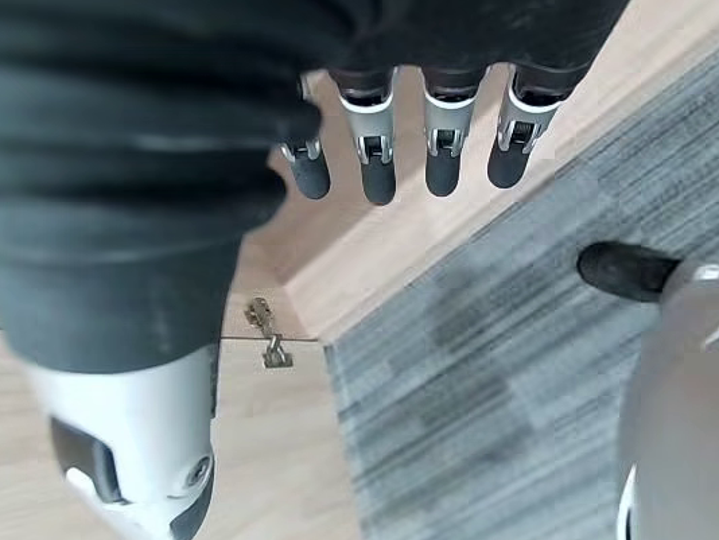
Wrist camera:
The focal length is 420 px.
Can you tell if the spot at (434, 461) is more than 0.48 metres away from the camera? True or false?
true
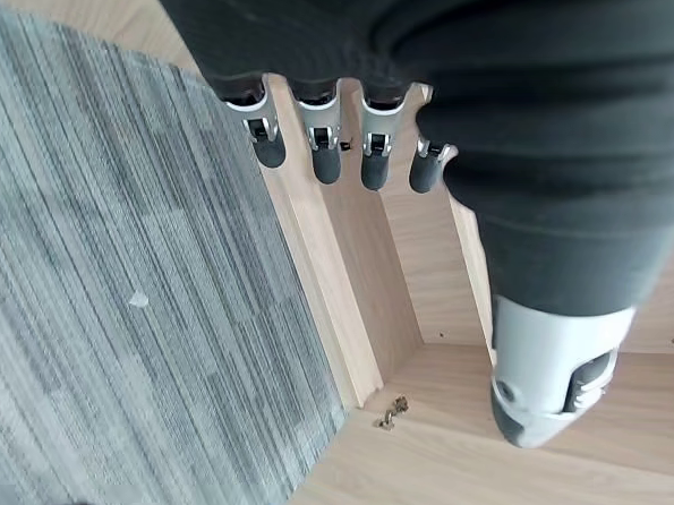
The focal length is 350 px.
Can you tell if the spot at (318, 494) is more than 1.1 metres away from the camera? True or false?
false
